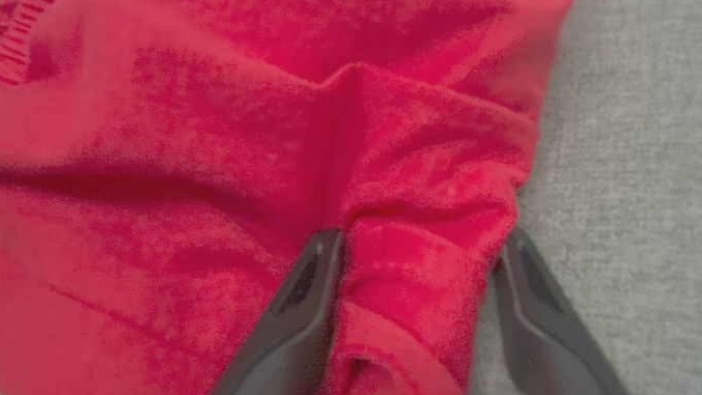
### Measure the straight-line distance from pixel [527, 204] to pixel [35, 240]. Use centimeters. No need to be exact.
9

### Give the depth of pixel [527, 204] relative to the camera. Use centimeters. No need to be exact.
9

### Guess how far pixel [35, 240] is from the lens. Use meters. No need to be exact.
0.09

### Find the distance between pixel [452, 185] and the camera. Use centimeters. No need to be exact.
9

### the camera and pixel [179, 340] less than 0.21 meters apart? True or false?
True.

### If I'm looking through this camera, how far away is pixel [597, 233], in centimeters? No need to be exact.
8

